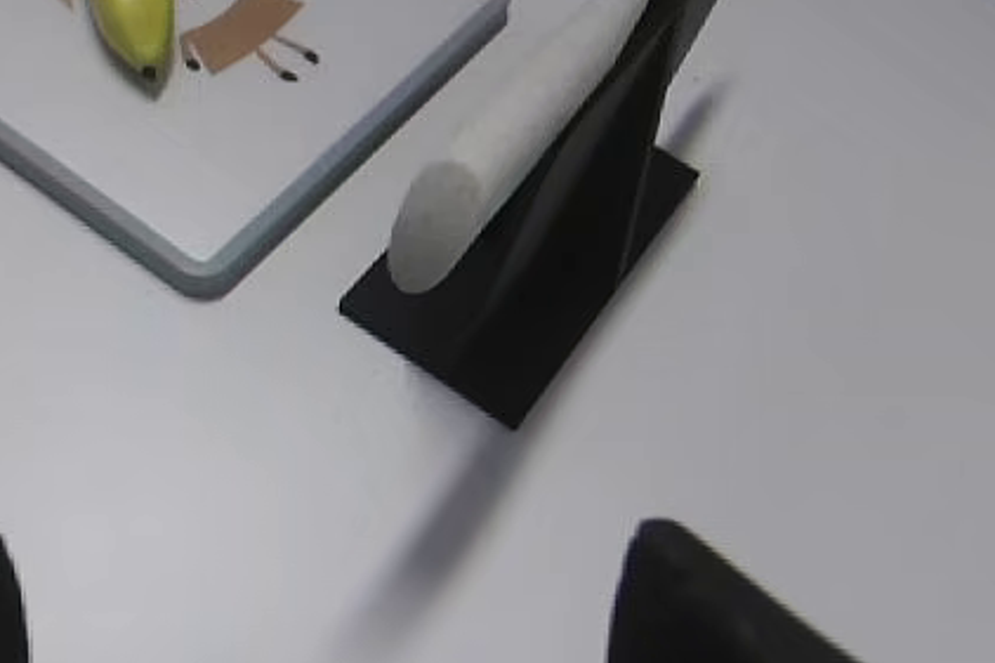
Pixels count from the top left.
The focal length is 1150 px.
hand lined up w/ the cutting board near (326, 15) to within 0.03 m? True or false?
True.
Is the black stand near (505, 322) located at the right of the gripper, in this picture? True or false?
True.
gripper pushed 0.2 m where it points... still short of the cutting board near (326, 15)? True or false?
True.
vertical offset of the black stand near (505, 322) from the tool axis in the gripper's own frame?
Down: 0.082 m.
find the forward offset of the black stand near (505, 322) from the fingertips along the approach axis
Approximately 0.290 m.
